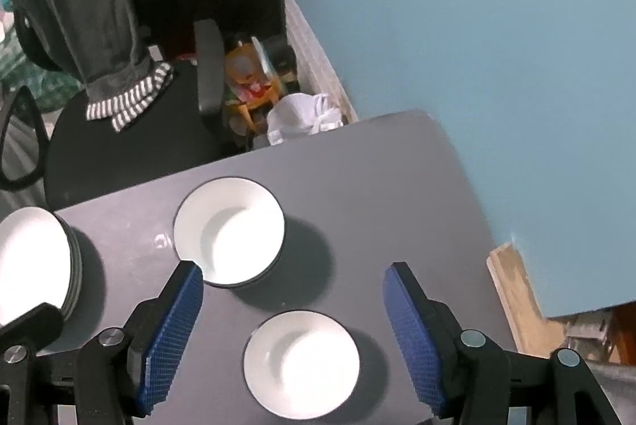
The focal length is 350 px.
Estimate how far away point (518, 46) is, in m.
0.252
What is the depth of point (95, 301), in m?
0.372
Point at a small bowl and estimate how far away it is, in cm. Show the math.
Location: (228, 225)
Opposite edges: (190, 193), (269, 267)
Size in pixels = √((269 − 190)² + (267 − 193)²) = 108 px
True size ≈ 11.7 cm
Distance from the camera = focal length × true size ÷ size in pixels = 350 × 11.7 ÷ 108 = 37.9 cm
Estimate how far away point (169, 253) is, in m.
0.396
